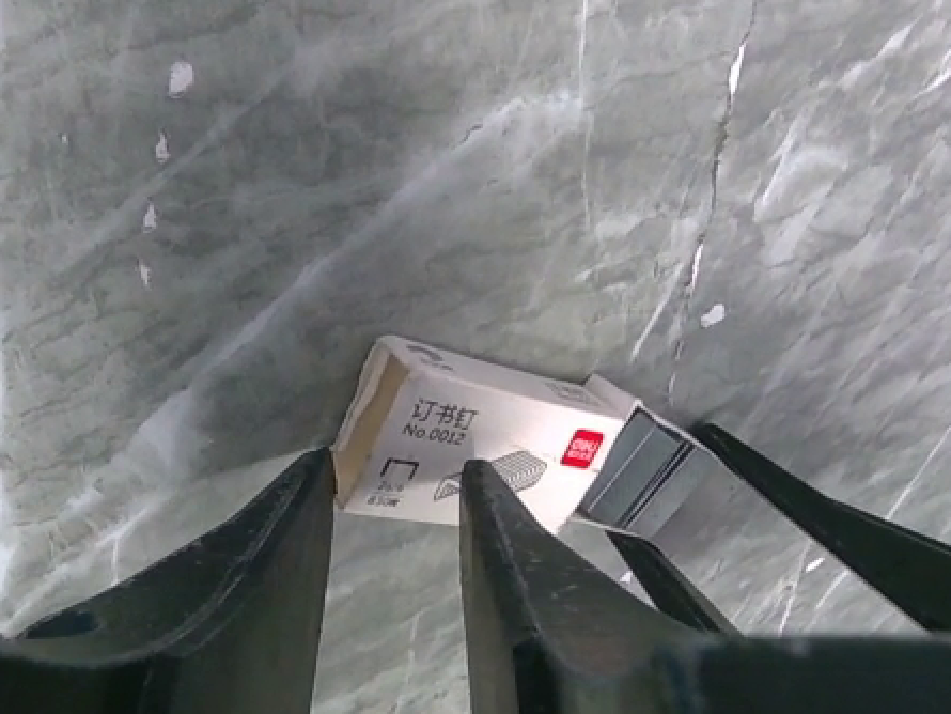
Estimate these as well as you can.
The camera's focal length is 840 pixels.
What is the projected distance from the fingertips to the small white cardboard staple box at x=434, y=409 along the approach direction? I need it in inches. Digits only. 0.3
